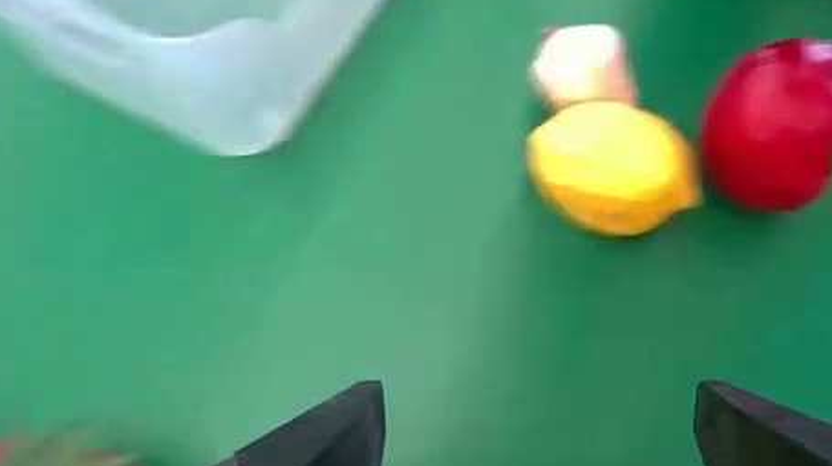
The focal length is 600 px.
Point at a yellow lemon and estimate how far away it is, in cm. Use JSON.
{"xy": [611, 156], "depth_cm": 23.4}
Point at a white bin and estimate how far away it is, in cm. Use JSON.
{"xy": [213, 53], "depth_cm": 19.3}
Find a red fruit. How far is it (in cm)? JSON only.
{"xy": [794, 90], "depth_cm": 22.7}
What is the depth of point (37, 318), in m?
0.235
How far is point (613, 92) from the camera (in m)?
0.262
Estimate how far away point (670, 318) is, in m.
0.261
